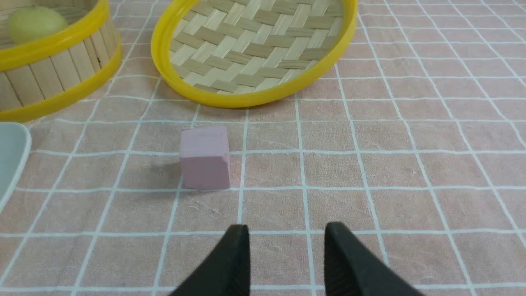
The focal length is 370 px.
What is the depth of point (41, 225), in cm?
26.6
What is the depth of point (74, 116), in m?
0.359
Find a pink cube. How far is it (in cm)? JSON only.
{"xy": [204, 157], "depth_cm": 26.5}
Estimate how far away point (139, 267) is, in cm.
24.2
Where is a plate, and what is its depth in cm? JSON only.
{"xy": [12, 156], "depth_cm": 29.7}
